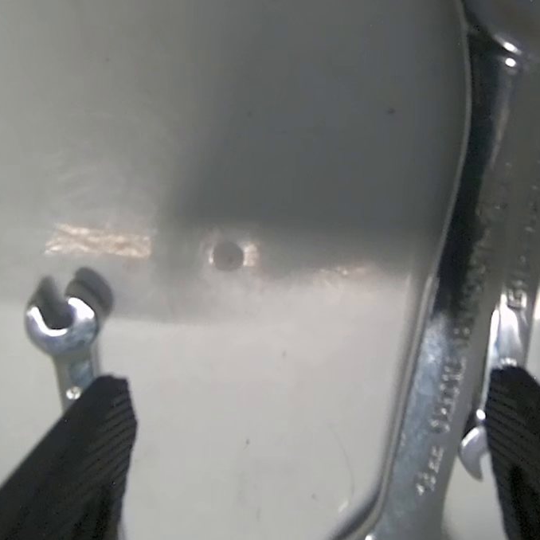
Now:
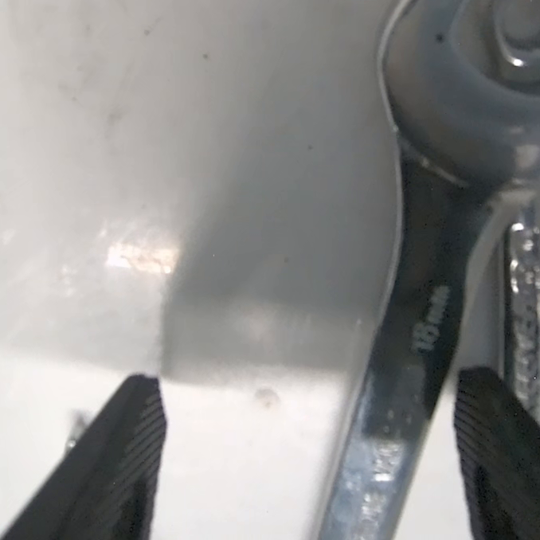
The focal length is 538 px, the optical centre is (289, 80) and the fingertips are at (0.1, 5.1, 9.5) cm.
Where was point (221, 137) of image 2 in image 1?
out of view
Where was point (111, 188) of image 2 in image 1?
[76, 42]
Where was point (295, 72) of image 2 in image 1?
out of view
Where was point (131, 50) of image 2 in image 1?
out of view
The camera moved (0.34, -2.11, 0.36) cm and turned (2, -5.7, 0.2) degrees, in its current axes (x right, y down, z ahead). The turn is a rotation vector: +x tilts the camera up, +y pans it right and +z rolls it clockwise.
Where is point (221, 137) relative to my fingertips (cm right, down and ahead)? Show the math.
Match in image 1: out of view, so can't triangulate
Depth ~ 9.5 cm
Right of the camera = (x - centre x) * depth / focal length = (221 - 289) * 9.5 / 538 = -1.2 cm
Down from the camera = (y - centre y) * depth / focal length = (137 - 80) * 9.5 / 538 = 1.0 cm
Offset = (right, down, depth) - fingertips = (-1.2, 1.0, 9.5) - (0.1, 5.1, 9.5) = (-1.3, -4.1, 0.0) cm
Between the fingers? no
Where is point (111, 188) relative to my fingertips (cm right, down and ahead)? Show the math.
Match in image 1: (76, 42)
Lens distortion: small
Without the rotation = (76, 42) rotated by (-2, 5.7, -0.2) degrees = (136, 62)
Shift in y = 62 - 188 = -126 px
Pixels from centre = 62 - 80 = -18 px
Depth = (focal length * move down - pixels from centre * move ahead) / shift = (538 * (-2.11) - (-18) * 0.36) / (-126) = (-1135.18 - (-6.48)) / (-126) = -1128.7 / (-126) = 9.0 cm
Right of the camera = (x - centre x) * depth / focal length = (111 - 289) * 9.0 / 538 = -3.0 cm
Down from the camera = (y - centre y) * depth / focal length = (188 - 80) * 9.0 / 538 = 1.8 cm
Offset = (right, down, depth) - fingertips = (-3.0, 1.8, 9.0) - (0.1, 5.1, 9.5) = (-3.1, -3.3, -0.5) cm
Between the fingers? no
